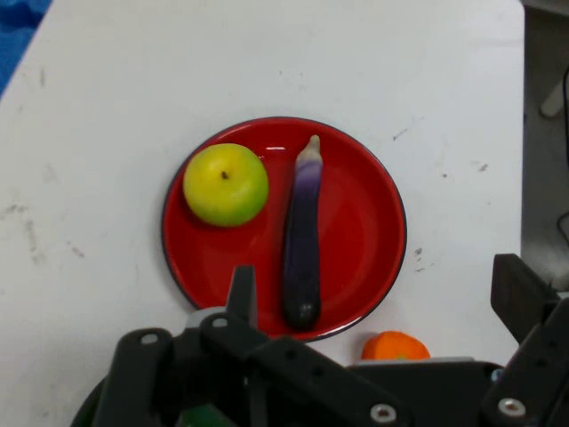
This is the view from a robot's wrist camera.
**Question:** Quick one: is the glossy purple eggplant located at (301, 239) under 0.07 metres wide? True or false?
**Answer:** True

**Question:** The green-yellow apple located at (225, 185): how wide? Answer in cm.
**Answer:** Roughly 8.2 centimetres

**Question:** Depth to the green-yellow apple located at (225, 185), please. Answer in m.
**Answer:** Roughly 0.505 metres

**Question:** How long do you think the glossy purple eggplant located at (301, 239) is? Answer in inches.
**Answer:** Roughly 7.2 inches

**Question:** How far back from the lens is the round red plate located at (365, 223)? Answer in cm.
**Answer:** Roughly 56.0 centimetres

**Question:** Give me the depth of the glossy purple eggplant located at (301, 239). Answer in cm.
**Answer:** Roughly 50.8 centimetres

